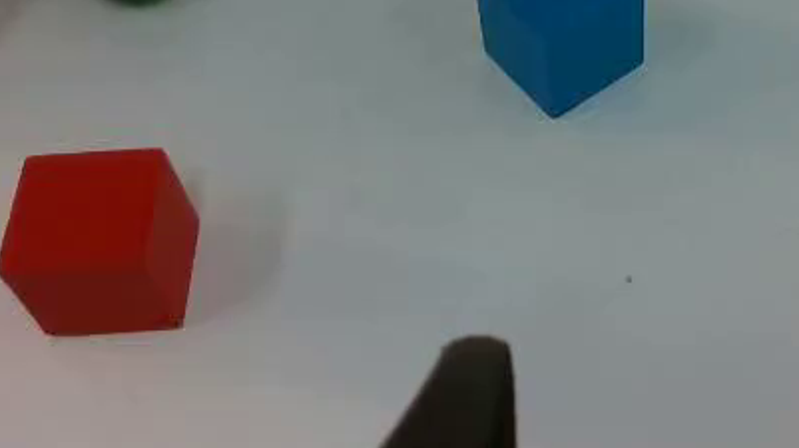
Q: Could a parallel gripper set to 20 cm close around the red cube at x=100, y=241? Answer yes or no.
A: yes
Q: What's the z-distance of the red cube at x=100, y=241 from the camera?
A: The camera is 40.9 cm from the red cube at x=100, y=241.
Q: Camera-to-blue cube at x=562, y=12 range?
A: 46.6 cm or so.
